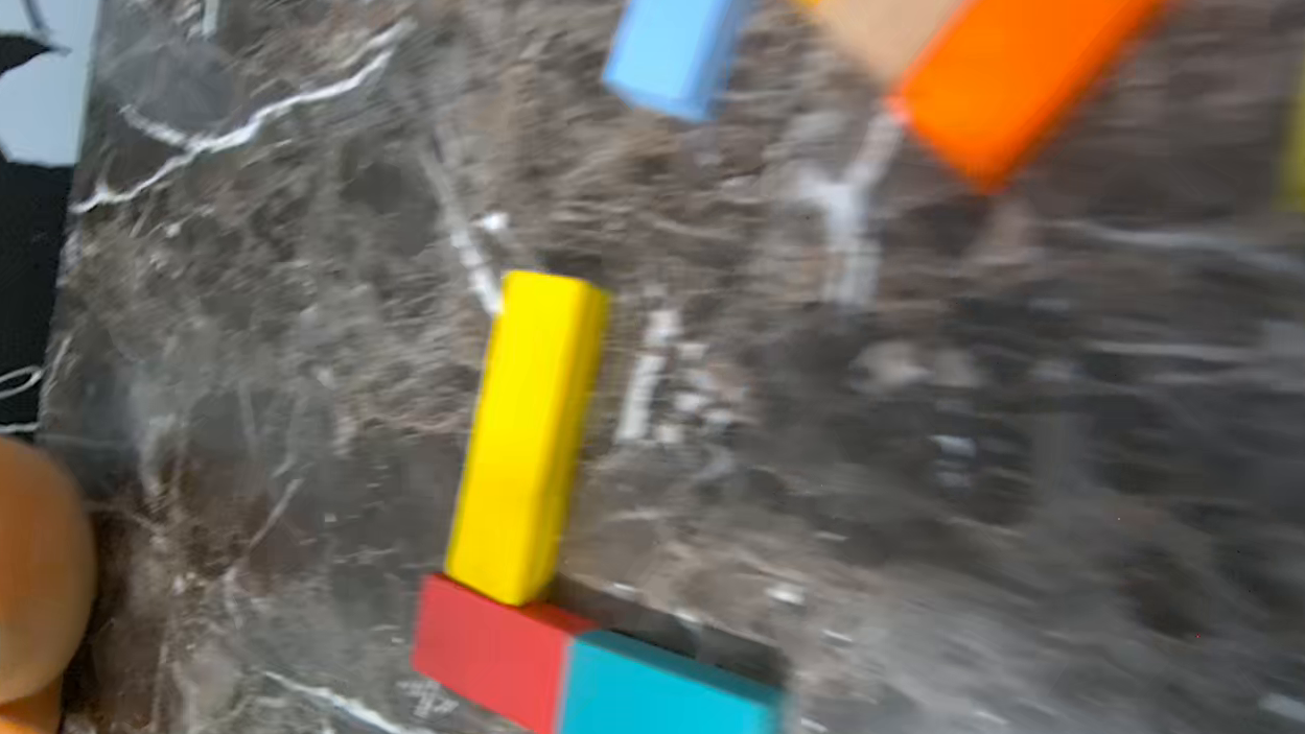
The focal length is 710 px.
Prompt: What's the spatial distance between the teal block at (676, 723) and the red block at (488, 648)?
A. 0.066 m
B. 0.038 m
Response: A. 0.066 m

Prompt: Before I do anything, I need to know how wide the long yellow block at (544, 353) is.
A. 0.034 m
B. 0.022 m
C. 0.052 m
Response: A. 0.034 m

